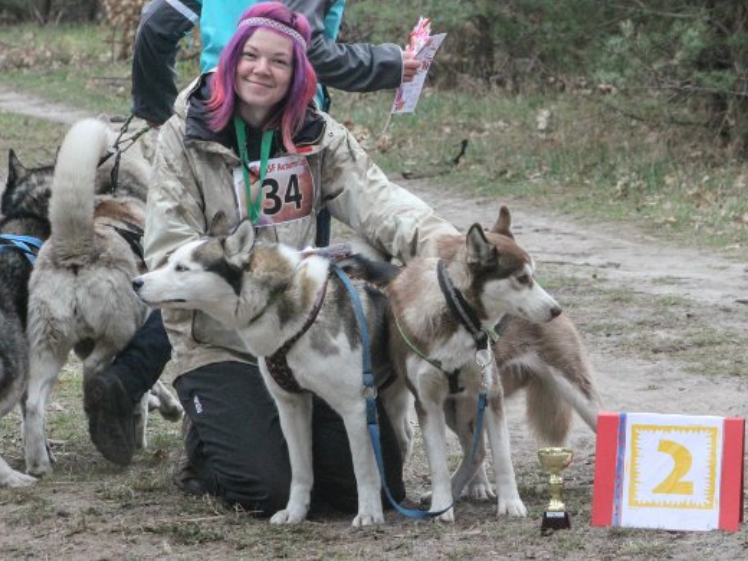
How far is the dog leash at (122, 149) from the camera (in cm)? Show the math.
Edges: (143, 121), (107, 193)
True span ≈ 34.5 cm
Span in the image = √((143 − 107)² + (193 − 121)²) = 80 px
Focal length ≈ 2220 px
Depth = focal length × true span ÷ span in the image = 2220 × 34.5 ÷ 80 = 957.4 cm
